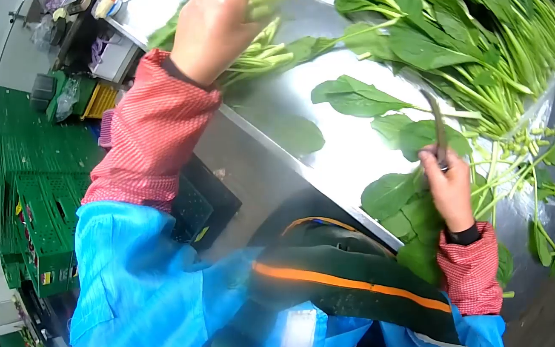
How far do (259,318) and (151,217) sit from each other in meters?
0.15

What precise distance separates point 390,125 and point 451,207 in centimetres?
24.8

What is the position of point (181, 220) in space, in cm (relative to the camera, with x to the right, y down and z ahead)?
(-61.0, 30.1, 157.0)

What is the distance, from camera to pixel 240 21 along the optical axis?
8.23 inches

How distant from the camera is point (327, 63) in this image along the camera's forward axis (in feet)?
2.43

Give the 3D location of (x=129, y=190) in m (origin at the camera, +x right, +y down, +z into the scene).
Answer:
(-0.163, 0.020, 0.254)

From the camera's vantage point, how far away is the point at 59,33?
1.00 meters

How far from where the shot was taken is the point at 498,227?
39.1 cm

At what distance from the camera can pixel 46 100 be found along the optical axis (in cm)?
124.1

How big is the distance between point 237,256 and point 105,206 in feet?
0.52

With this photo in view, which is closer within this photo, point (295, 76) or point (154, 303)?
point (154, 303)

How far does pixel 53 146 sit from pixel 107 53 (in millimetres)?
754

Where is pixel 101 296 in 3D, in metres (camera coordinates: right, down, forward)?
(-0.146, 0.104, 0.163)

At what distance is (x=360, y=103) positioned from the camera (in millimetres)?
518

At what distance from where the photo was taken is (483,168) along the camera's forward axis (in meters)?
0.42

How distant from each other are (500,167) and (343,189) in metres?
0.35

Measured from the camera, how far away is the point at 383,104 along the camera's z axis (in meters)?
0.49

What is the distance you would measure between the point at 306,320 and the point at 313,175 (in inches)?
15.48

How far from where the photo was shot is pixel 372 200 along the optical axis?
50.3 cm
